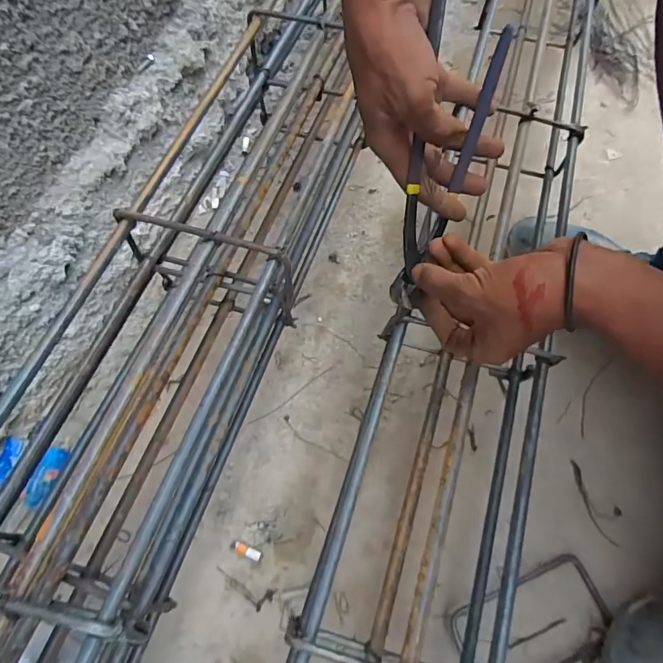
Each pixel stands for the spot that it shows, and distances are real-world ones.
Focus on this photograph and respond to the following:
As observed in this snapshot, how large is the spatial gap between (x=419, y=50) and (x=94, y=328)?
41.2 cm

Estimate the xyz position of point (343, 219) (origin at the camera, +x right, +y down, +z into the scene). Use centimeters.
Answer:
(1.6, -15.4, 61.0)

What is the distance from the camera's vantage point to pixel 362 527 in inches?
17.43

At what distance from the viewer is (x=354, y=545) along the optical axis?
0.435m

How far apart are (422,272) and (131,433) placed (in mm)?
244

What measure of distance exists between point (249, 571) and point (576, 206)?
617 mm

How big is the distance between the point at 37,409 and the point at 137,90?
34.8 centimetres

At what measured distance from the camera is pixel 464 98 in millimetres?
337

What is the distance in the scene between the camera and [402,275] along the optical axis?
1.161 ft

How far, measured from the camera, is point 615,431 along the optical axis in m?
0.477

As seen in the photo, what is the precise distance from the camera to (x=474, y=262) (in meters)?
0.333

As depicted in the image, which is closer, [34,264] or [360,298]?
[34,264]

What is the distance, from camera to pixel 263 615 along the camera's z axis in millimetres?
415

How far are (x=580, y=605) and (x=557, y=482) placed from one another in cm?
10.9

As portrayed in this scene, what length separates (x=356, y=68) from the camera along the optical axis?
277mm

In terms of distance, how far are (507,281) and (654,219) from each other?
1.574ft

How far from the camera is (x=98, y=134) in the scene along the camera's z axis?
1.479 feet

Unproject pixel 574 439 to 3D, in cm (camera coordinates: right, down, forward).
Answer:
(26.5, 11.8, 48.1)

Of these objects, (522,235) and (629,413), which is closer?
(629,413)

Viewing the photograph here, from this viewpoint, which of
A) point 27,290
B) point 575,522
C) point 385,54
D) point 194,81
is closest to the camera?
point 385,54

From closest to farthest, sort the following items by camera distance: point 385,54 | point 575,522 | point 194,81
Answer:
1. point 385,54
2. point 575,522
3. point 194,81

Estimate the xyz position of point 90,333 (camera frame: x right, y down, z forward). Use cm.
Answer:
(-26.0, 0.2, 47.7)
